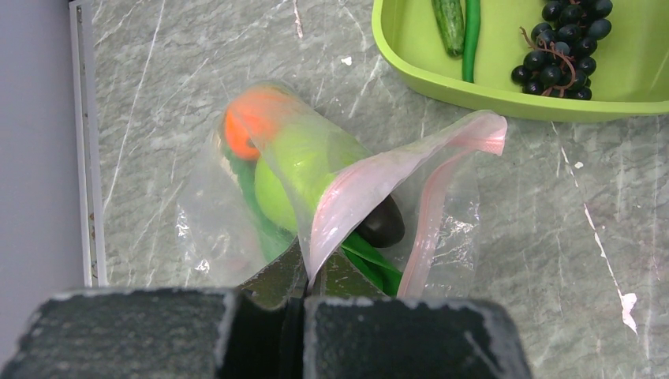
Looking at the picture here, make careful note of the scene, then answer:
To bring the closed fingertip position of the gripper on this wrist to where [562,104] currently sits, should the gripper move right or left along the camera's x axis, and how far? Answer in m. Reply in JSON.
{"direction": "right", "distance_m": 0.182}

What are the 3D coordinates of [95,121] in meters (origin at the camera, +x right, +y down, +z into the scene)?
(-0.305, -0.091, 0.433)

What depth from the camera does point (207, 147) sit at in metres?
0.389

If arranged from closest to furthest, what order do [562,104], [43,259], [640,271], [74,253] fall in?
1. [562,104]
2. [640,271]
3. [43,259]
4. [74,253]

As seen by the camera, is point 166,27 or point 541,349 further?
point 166,27

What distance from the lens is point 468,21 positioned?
354 mm

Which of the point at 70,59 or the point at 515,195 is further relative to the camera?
the point at 70,59

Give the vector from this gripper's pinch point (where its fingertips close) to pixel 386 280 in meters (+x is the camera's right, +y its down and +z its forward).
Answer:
(0.044, 0.047, 0.099)

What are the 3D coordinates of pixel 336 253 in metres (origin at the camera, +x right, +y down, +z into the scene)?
(0.001, 0.019, 0.106)

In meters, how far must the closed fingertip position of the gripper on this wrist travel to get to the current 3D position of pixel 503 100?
0.208

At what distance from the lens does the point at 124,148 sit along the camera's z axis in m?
0.413

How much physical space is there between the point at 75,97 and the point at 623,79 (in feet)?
2.142

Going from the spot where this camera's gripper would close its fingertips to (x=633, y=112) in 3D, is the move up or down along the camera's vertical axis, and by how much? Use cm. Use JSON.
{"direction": "up", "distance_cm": 7.6}

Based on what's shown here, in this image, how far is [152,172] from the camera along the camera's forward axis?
400 mm

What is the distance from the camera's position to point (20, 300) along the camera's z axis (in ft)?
1.150

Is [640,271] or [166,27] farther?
[166,27]

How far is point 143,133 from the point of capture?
41.2 centimetres

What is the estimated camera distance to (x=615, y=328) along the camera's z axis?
29.3cm

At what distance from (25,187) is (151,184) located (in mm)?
141

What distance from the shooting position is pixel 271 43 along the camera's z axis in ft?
1.335

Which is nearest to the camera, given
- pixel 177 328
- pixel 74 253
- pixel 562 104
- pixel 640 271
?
pixel 177 328

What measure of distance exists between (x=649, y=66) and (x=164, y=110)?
20.19 inches

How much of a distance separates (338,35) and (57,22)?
0.421 m

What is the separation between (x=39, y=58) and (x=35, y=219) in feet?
0.731

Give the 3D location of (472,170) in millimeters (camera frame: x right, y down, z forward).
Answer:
(134, -20, 329)

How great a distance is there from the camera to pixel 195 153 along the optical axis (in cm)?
39.5

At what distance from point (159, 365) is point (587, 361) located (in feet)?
1.230
